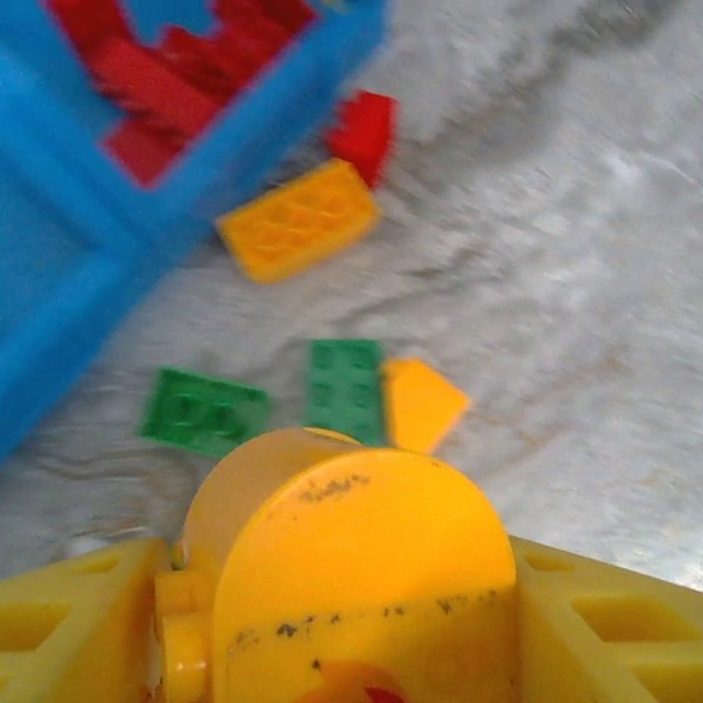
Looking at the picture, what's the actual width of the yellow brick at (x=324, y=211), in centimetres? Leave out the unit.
3.7
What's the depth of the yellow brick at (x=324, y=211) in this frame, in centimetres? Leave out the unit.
25.7
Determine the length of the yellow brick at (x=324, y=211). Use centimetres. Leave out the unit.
6.6
